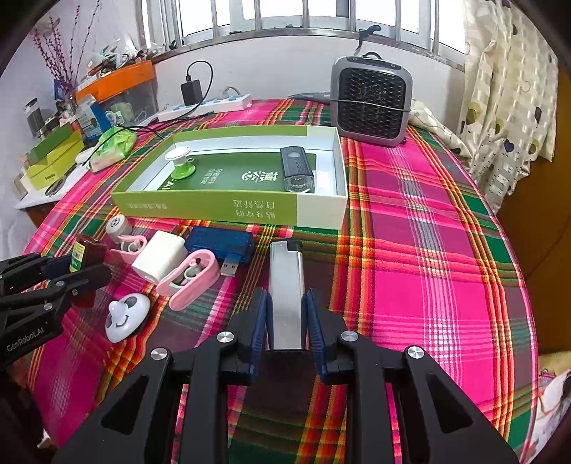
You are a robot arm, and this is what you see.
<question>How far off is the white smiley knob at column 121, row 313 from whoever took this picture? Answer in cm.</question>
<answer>The depth is 10.9 cm.</answer>
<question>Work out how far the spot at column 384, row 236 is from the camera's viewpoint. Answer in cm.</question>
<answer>About 17.0 cm from the camera.</answer>
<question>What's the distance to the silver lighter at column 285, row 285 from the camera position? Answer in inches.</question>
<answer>Somewhere near 5.0 in.</answer>
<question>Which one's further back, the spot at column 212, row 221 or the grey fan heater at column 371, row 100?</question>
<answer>The grey fan heater at column 371, row 100 is further.</answer>
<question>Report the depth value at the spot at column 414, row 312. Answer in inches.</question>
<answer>Somewhere near 4.9 in.</answer>
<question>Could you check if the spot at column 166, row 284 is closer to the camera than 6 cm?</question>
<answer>no</answer>
